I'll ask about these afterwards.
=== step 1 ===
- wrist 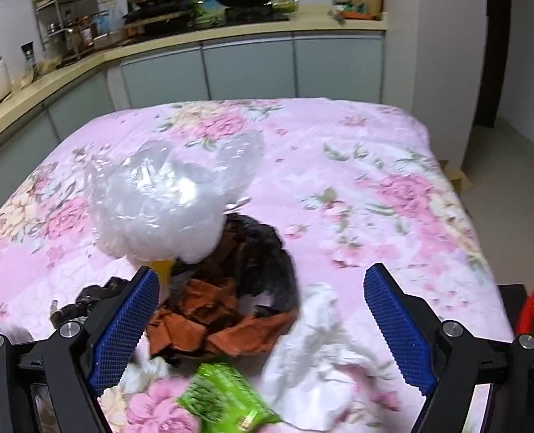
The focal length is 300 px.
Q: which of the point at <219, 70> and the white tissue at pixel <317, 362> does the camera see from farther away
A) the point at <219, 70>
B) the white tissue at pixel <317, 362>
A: A
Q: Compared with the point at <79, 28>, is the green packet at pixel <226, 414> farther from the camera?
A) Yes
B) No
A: B
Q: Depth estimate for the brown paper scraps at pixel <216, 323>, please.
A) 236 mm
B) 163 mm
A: B
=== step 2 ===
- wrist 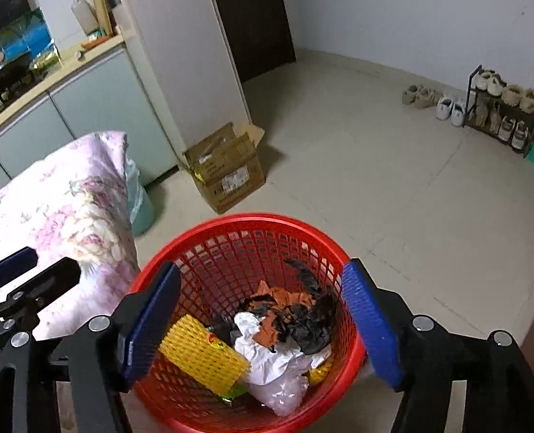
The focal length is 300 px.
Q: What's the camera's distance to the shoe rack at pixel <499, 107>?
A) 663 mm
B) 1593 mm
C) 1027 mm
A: C
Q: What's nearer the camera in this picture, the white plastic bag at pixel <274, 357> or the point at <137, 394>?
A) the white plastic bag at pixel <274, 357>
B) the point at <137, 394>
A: B
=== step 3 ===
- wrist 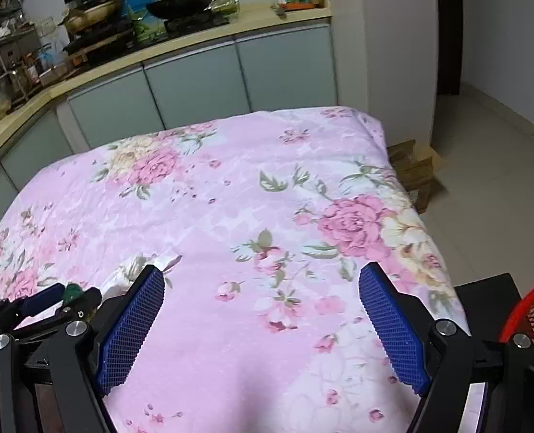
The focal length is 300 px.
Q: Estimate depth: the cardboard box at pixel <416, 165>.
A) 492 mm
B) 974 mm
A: B
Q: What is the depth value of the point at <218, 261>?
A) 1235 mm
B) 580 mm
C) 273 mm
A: C
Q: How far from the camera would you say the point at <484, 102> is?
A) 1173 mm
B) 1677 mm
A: B
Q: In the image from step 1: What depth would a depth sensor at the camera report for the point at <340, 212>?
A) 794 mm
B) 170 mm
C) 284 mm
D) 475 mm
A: C
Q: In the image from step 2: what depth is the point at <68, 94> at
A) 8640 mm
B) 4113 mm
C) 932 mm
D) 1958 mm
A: C
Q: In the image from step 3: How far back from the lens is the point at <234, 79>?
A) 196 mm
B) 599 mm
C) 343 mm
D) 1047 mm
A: D
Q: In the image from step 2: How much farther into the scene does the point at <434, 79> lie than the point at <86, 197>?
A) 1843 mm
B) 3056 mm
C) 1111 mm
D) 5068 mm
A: C
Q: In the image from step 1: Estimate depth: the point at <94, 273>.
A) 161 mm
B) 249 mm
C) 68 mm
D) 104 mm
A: B
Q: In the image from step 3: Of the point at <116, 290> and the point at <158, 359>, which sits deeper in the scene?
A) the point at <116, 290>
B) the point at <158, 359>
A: A
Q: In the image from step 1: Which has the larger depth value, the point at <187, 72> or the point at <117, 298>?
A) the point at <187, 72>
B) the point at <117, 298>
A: A
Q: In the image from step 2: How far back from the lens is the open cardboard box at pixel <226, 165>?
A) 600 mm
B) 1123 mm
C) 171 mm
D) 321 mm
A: B
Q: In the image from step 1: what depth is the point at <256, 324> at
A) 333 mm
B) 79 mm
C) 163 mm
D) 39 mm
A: C
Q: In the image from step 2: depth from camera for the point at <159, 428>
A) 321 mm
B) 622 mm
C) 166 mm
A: C
